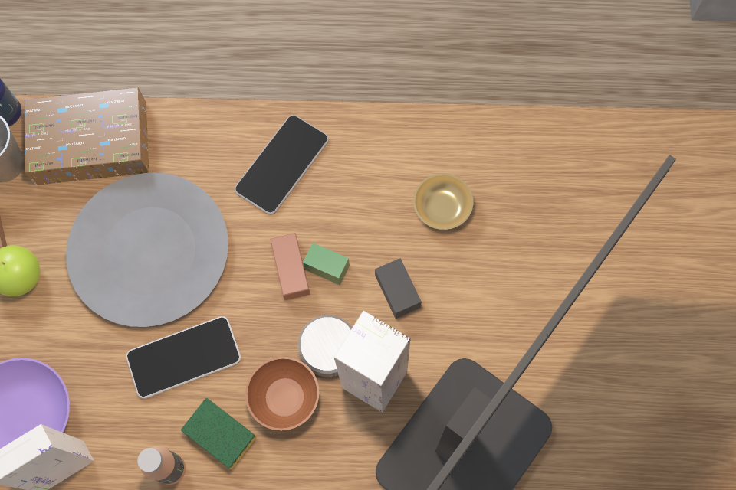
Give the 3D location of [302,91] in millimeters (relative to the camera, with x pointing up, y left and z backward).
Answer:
(393, 168, -2455)

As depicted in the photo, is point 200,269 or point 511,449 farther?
point 200,269

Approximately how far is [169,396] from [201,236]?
0.241 meters

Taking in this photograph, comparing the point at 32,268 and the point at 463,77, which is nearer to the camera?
the point at 32,268

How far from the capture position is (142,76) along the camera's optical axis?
2.478m

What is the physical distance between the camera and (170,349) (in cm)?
139.1

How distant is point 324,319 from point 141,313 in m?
0.271

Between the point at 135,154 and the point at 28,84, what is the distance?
47.09 inches

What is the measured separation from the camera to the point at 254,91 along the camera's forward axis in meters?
2.458

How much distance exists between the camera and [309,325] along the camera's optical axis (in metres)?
1.370

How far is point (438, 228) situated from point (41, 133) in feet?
2.025

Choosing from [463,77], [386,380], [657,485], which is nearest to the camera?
[386,380]

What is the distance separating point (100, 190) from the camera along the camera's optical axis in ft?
4.855

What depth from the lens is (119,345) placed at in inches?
55.22

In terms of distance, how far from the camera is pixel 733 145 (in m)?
1.482

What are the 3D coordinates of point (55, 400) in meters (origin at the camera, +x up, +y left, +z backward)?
(-0.222, 0.446, -1.371)

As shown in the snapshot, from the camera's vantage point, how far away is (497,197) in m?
1.463

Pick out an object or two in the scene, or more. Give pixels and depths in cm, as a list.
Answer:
- can (323,344): 136.1 cm
- sponge (218,433): 133.5 cm
